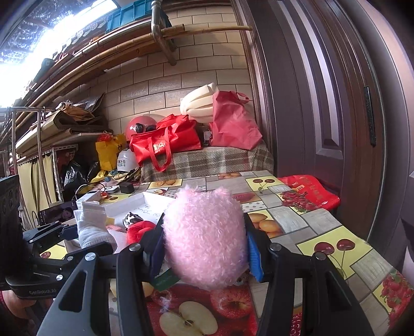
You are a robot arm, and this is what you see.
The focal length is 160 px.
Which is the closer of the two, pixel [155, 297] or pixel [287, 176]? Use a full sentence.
Of pixel [155, 297] and pixel [287, 176], the one in front from the camera's view is pixel [155, 297].
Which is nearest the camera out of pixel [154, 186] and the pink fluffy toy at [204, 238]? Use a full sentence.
Comparing pixel [154, 186] with the pink fluffy toy at [204, 238], the nearer to the camera is the pink fluffy toy at [204, 238].
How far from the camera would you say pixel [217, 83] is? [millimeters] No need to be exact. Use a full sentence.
In camera coordinates, pixel [217, 83] has a depth of 1066mm.
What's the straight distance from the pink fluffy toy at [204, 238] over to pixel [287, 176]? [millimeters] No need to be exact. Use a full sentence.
The vector from the pink fluffy toy at [204, 238] to pixel [287, 176] has a length of 831mm.
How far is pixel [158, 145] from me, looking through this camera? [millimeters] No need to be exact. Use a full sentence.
Pixel [158, 145] sits 830mm from the camera.
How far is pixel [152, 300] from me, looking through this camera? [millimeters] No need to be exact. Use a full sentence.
The camera is separated from pixel [152, 300] by 159mm.
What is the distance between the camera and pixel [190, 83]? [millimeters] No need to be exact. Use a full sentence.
The camera is separated from pixel [190, 83] by 1074mm.
